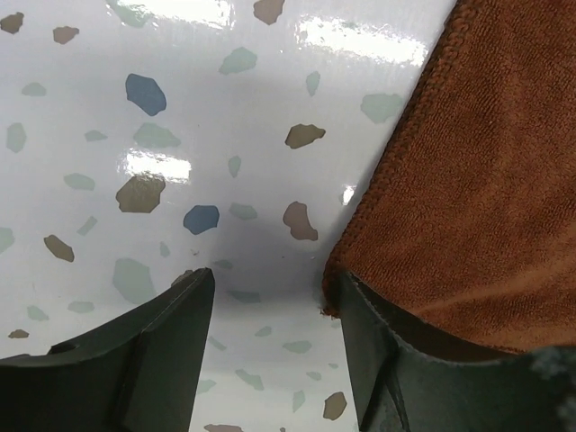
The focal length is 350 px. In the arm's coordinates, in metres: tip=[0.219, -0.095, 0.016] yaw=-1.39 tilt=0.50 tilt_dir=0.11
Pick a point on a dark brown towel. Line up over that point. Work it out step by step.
Dark brown towel: at (461, 233)
Spot straight below the gripper: (274, 268)
Offset right in the picture ≈ 0.079 m
Offset up in the picture ≈ 0.018 m
Picture right, in the arm's axes = (cos(yaw), sin(yaw)) = (cos(-1.39), sin(-1.39)) = (0.180, -0.984)
Picture up, in the arm's axes = (-sin(yaw), cos(yaw)) = (0.984, 0.180)
Move = offset right × picture right + offset up × picture up = 0.079 × (0.180, -0.984) + 0.018 × (0.984, 0.180) = (0.032, -0.074) m
Target = tip + move = (0.219, -0.095) + (0.032, -0.074) = (0.251, -0.169) m
Distance to move = √(0.032² + (-0.074)²) = 0.081 m
Lined up before moving (within 0.02 m)? 0.081 ≥ 0.02, so no
